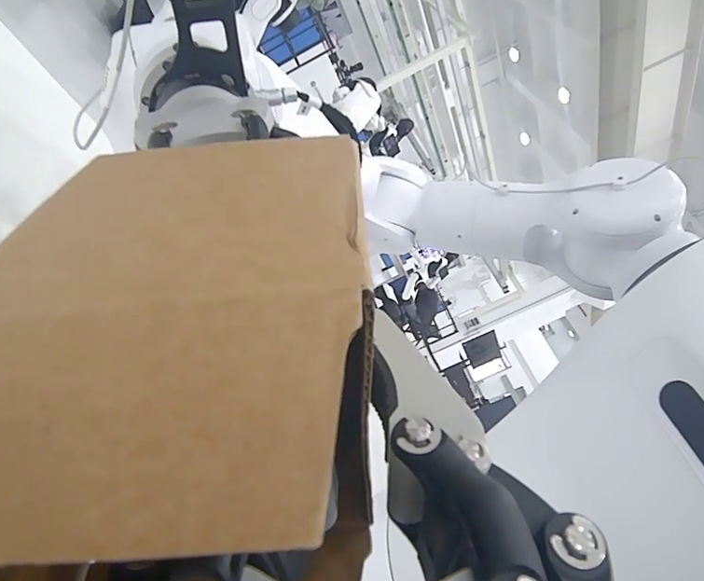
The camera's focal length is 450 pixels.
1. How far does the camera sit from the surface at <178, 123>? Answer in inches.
It's 9.3 in away.
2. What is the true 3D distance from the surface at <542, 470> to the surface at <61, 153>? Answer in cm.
Approximately 54.0 cm.
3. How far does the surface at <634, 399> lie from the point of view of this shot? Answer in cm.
About 29.4 cm.
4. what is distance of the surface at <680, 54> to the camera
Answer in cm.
It's roughly 444.8 cm from the lens.
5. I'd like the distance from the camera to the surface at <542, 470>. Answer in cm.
Maybe 33.3 cm.
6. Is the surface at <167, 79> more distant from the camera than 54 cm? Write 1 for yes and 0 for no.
0
